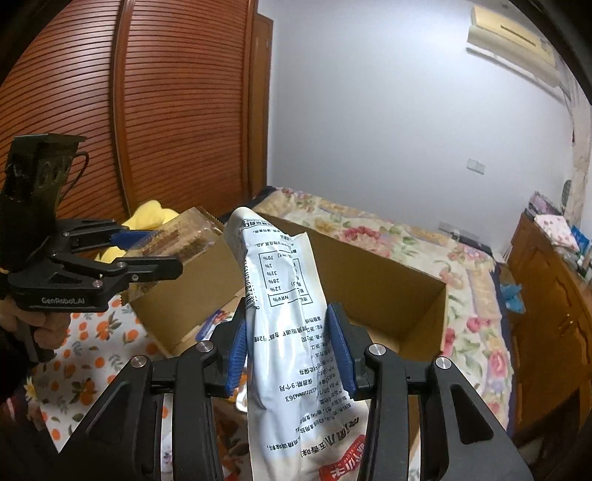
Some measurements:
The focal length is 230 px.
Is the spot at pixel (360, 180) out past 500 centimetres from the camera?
no
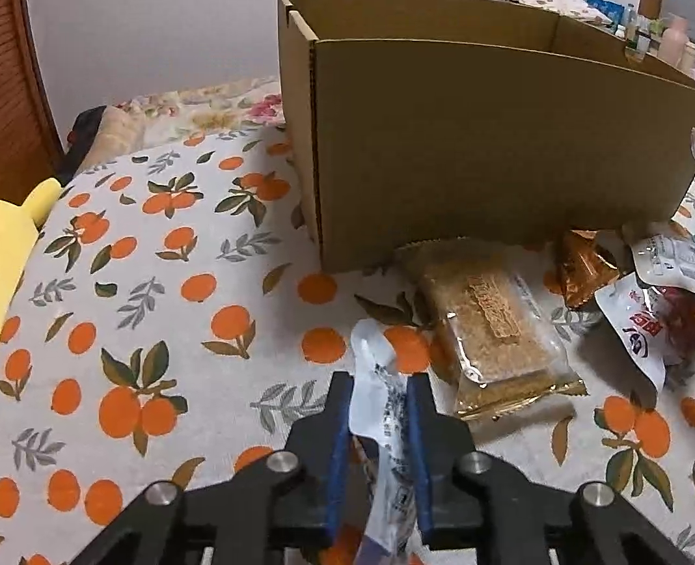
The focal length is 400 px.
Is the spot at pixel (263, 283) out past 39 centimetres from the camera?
no
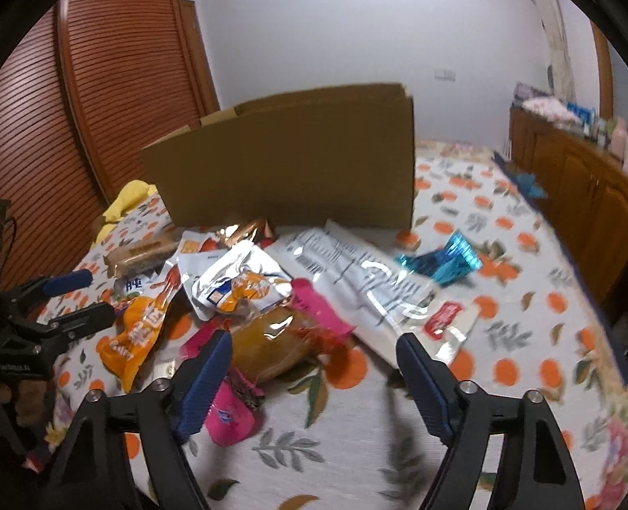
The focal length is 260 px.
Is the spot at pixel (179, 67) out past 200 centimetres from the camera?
no
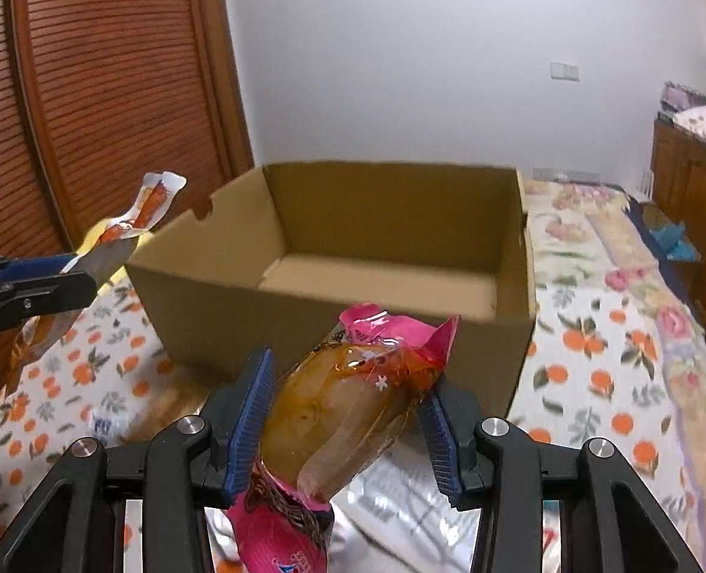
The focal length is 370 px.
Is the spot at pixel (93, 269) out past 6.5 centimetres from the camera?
yes
